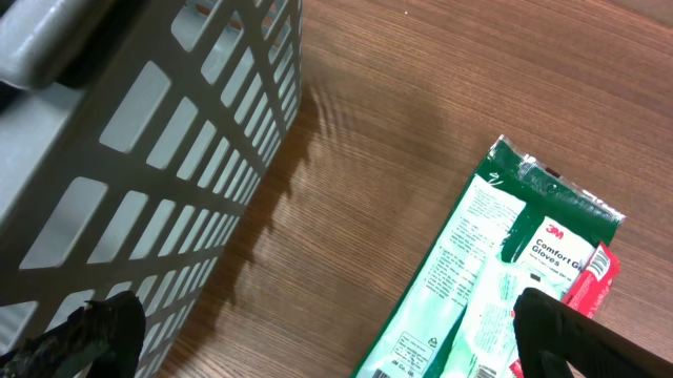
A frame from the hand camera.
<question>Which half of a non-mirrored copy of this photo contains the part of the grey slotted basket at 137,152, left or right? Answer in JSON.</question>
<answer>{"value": "left"}</answer>
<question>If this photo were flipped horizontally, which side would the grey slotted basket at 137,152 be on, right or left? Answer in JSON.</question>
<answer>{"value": "right"}</answer>
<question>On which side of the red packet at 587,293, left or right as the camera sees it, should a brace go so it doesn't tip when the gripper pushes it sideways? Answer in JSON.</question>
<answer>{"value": "right"}</answer>
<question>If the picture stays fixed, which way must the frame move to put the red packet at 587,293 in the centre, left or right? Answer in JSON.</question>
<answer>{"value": "right"}</answer>
